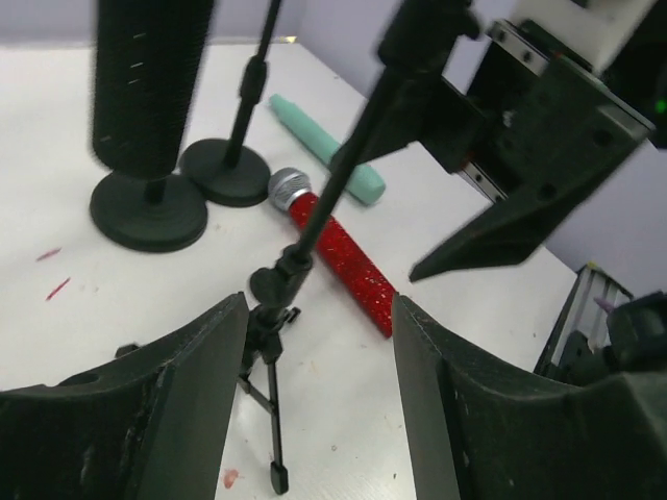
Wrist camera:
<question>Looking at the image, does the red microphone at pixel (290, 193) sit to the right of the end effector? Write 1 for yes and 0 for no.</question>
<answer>0</answer>
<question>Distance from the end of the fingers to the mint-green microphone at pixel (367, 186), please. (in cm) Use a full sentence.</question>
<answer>From the fingertips, the distance to the mint-green microphone at pixel (367, 186) comes to 41.3 cm.</answer>
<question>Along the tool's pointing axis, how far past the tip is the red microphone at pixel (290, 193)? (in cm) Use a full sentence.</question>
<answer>Along the gripper's pointing direction, the red microphone at pixel (290, 193) lies ahead of the fingertips by 26.8 cm.</answer>
